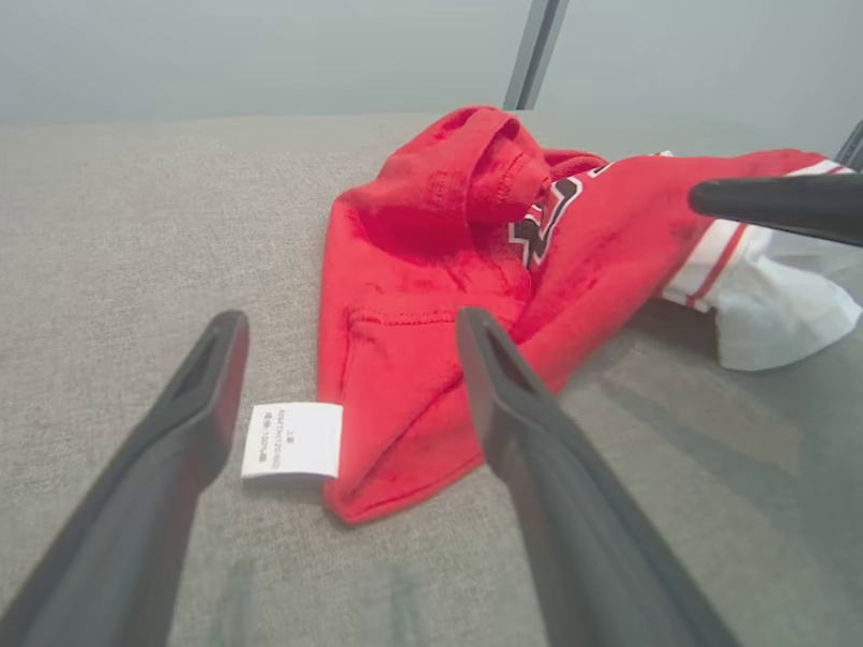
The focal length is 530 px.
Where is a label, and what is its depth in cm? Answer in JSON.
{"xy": [290, 439], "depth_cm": 17.3}
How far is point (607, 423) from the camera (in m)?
0.206
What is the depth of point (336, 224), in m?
0.262
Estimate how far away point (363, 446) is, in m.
0.170
